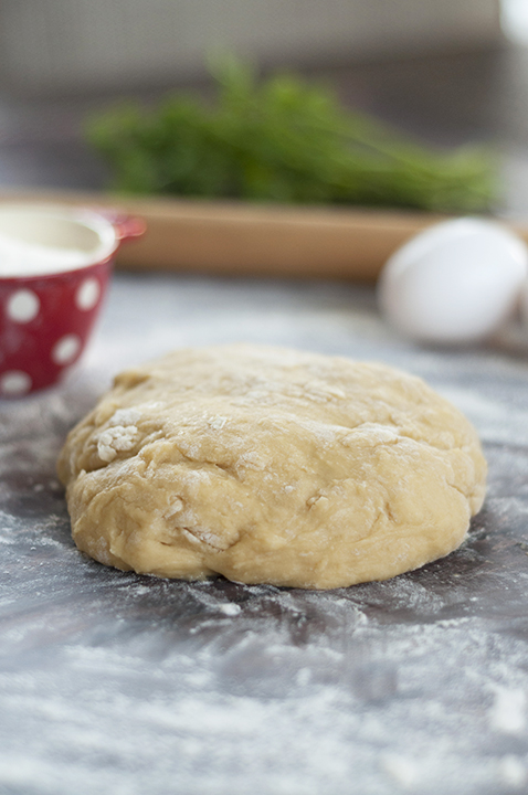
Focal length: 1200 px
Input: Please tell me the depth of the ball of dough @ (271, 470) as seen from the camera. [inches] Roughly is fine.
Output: The ball of dough @ (271, 470) sits about 16in away.
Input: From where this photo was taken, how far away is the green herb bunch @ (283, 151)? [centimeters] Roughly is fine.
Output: The green herb bunch @ (283, 151) sits about 68cm away.
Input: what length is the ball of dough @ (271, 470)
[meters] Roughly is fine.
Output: I make the ball of dough @ (271, 470) about 0.15m.
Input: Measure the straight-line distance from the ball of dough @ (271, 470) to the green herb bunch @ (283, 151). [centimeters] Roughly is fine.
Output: It comes to 31cm.
